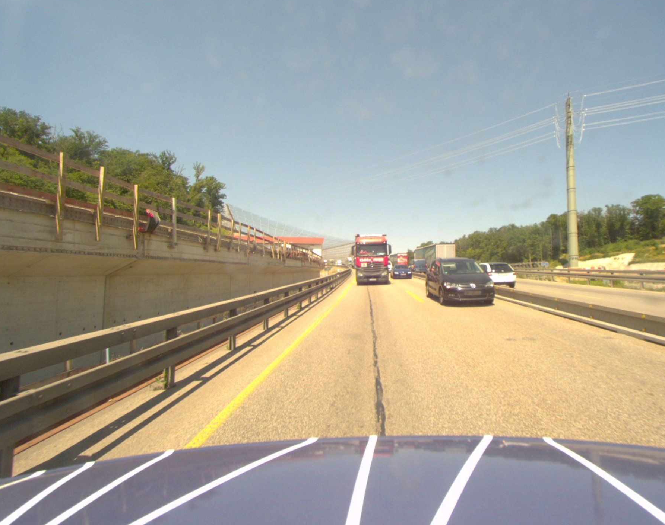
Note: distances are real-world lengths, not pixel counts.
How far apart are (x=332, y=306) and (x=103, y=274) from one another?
7.49m

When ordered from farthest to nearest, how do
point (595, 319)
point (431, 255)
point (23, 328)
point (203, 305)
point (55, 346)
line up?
point (431, 255)
point (203, 305)
point (55, 346)
point (23, 328)
point (595, 319)

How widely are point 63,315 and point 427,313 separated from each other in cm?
1028

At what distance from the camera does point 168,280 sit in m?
14.9

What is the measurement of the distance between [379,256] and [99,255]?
60.3 ft

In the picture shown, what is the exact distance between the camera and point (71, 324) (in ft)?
34.1

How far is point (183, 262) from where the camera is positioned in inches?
552

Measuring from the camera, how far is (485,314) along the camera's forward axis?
9844 mm

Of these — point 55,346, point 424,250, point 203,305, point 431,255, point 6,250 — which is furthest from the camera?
point 424,250

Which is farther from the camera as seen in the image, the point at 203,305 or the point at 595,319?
the point at 203,305

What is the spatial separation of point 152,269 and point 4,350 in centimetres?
464

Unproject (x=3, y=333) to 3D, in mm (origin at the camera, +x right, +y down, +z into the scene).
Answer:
(-7305, 1617, 8672)

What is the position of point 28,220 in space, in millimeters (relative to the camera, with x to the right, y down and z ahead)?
(-6301, -881, 8068)

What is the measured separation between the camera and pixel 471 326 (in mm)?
8290

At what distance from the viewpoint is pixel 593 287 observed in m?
18.2

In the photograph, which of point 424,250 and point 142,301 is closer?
point 142,301

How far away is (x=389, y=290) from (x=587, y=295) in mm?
10341

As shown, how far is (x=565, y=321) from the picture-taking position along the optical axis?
308 inches

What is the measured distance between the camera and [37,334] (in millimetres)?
9418

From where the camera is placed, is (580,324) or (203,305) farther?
(203,305)

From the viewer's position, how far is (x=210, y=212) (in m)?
15.7

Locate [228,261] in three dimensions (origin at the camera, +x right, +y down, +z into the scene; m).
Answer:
(-5.19, -0.07, 18.34)

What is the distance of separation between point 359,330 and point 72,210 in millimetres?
7482
